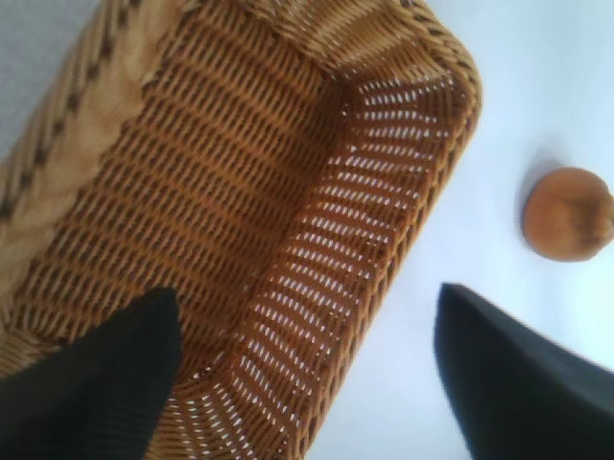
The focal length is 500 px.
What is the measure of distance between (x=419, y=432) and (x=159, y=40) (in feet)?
1.267

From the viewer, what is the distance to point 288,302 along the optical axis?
1.017 feet

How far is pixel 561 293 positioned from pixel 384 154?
1.048 feet

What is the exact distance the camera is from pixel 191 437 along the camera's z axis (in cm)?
28.2

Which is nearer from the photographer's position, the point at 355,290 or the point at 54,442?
the point at 54,442

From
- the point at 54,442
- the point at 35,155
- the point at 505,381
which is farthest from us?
the point at 35,155

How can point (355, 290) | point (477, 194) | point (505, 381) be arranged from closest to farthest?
point (505, 381) < point (355, 290) < point (477, 194)

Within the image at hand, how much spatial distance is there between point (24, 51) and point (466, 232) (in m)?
0.348

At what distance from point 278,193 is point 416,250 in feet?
0.476

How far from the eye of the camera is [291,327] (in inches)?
11.83

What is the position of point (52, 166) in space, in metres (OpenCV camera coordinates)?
(-0.097, -0.019, 0.186)

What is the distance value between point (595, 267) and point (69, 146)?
53.4 cm

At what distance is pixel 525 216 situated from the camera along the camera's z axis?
1.512 ft

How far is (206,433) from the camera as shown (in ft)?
0.944

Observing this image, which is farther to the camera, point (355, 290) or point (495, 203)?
point (495, 203)

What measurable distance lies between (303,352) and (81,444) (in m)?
0.220

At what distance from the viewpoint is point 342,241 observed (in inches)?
11.91

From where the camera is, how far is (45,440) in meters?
0.064

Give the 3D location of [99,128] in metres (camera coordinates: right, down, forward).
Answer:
(-0.096, -0.040, 0.225)

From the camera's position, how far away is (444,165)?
279mm

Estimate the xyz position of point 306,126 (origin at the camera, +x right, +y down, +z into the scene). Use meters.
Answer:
(-0.004, -0.058, 0.320)

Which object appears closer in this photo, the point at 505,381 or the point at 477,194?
the point at 505,381

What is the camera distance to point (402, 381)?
0.428 metres
